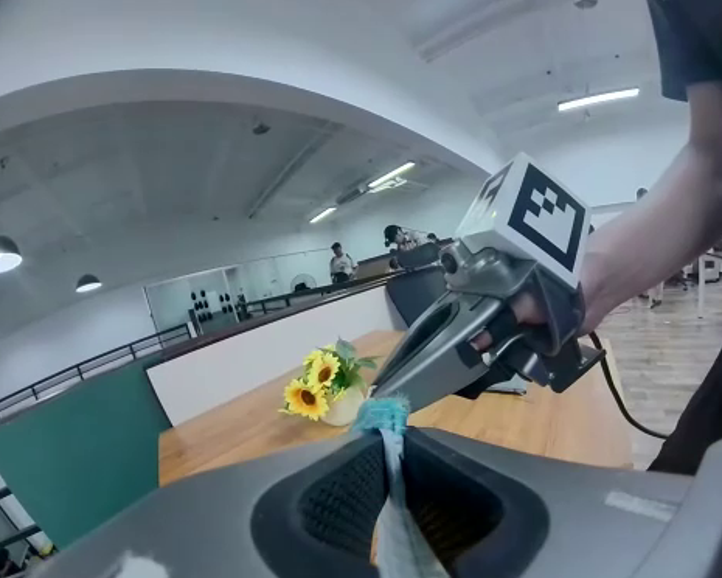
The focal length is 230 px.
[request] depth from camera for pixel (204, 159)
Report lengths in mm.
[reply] 2882
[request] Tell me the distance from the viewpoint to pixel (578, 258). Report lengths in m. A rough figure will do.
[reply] 0.10
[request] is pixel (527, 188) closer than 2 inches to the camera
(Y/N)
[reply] N
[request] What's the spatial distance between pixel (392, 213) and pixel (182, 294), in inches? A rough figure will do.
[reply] 205
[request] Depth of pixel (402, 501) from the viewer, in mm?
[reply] 84
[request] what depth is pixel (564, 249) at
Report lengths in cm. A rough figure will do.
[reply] 10
